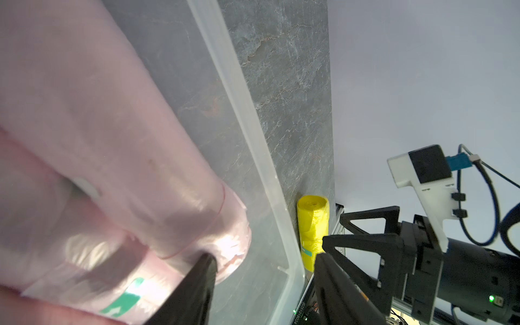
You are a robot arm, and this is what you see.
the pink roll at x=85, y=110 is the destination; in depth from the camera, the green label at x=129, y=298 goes closer
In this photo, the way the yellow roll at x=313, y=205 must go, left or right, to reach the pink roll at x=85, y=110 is left.
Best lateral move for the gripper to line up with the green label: left.
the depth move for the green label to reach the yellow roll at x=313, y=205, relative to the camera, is farther
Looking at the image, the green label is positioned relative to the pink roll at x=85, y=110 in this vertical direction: down.
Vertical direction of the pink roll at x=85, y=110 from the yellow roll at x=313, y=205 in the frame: up
